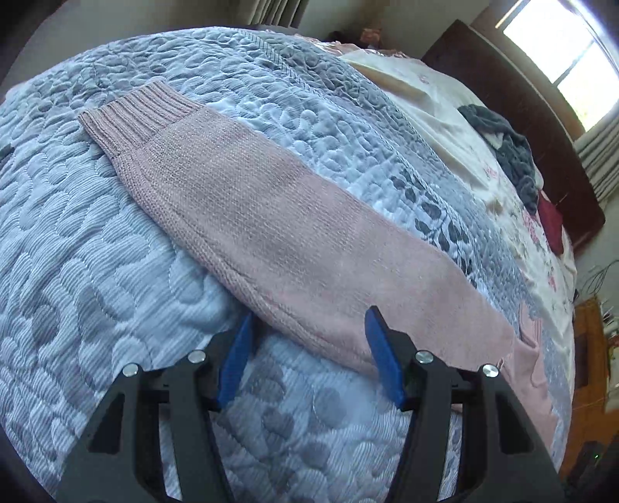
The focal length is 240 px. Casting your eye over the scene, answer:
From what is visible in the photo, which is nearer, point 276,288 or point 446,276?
point 276,288

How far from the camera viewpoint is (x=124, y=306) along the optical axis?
0.082 m

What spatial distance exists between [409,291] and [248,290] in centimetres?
12.0

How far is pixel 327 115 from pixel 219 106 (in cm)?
11.0

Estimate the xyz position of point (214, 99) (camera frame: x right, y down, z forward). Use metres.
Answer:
(-0.086, -0.139, 0.168)

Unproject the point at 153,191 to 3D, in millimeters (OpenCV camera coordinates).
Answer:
(-91, -36, 113)

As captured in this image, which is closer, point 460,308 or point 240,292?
point 240,292

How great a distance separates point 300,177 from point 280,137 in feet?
0.155

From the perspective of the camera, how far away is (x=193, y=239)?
113 millimetres

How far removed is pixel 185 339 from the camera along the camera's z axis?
0.091 meters

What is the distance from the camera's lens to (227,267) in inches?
4.59

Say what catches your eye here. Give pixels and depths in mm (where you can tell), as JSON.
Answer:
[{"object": "dark headboard", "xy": [522, 89]}, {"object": "cream floral sheet", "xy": [445, 116], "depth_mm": 543}, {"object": "quilt", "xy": [77, 271]}, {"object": "red cloth", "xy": [551, 224]}, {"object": "bright window", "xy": [565, 54]}]

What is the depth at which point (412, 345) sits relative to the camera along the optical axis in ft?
0.283

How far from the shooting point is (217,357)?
2.99 inches

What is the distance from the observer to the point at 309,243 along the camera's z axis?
15.0 centimetres

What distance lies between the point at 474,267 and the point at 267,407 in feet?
0.964

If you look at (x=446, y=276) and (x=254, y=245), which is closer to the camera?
(x=254, y=245)

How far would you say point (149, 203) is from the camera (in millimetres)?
108
